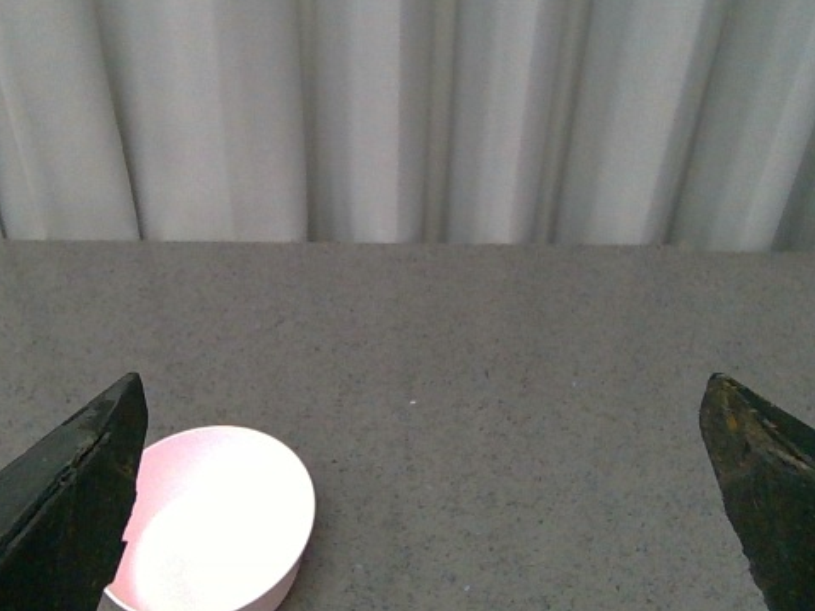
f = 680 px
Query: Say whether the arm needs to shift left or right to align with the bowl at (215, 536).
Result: left
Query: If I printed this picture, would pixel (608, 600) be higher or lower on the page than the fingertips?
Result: lower
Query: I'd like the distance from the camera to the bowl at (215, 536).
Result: about 16.0in
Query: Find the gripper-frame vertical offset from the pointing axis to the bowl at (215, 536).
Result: 11.4in down
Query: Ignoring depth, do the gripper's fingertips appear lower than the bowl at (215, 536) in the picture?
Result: no
